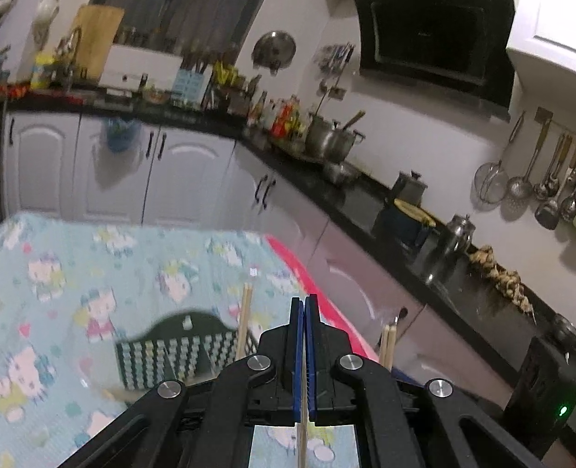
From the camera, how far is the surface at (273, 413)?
0.07 meters

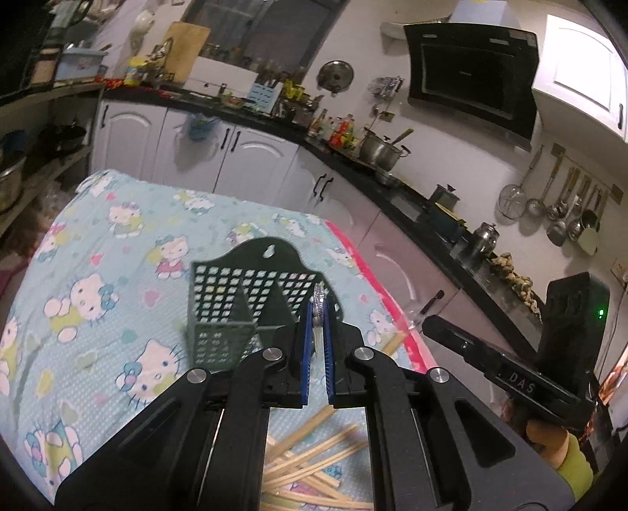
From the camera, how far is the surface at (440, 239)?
0.67 meters

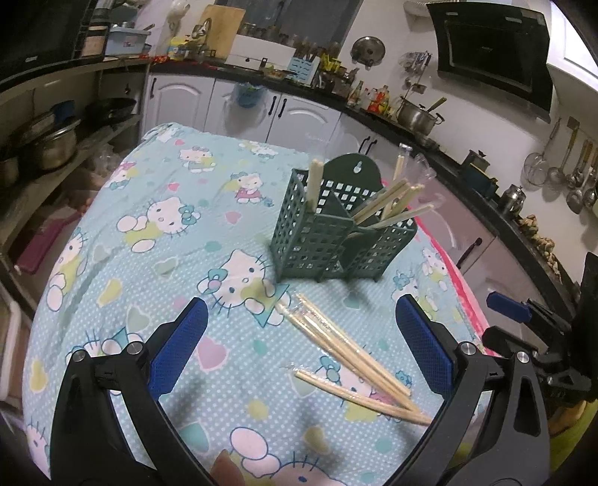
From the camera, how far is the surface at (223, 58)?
1.31 meters

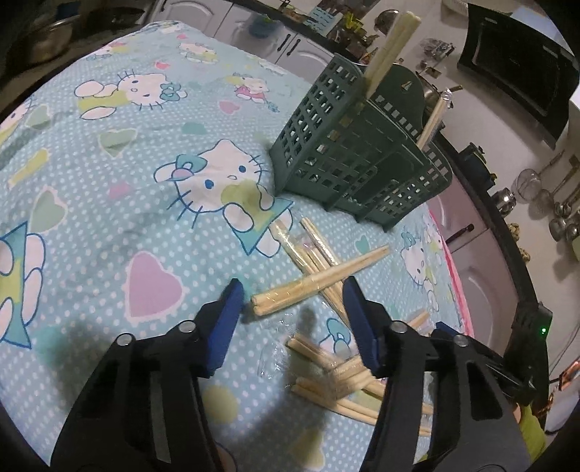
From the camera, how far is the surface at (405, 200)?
0.24 meters

